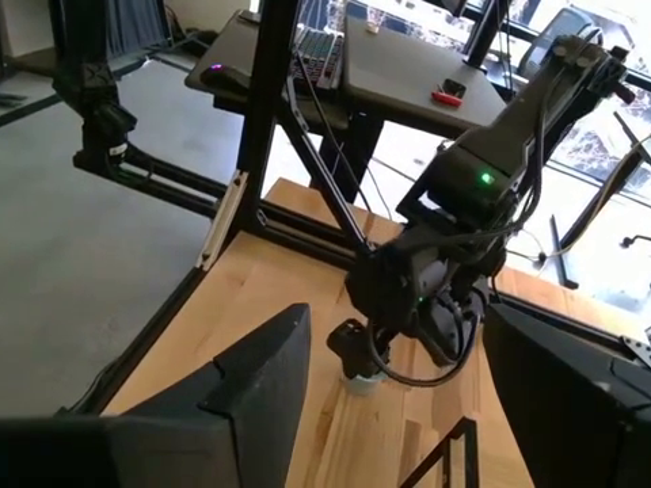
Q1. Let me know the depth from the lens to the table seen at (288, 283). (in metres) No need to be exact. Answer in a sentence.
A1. The depth of the table seen at (288, 283) is 0.66 metres.

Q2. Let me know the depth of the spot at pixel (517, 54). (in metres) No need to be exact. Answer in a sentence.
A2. The depth of the spot at pixel (517, 54) is 3.24 metres.

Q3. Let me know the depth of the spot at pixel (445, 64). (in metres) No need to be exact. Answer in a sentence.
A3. The depth of the spot at pixel (445, 64) is 1.27 metres.

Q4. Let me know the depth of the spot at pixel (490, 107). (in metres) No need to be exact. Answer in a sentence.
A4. The depth of the spot at pixel (490, 107) is 1.08 metres.

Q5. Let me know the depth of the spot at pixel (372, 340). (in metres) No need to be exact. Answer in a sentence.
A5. The depth of the spot at pixel (372, 340) is 0.41 metres.

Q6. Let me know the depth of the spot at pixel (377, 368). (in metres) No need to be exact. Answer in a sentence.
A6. The depth of the spot at pixel (377, 368) is 0.41 metres.

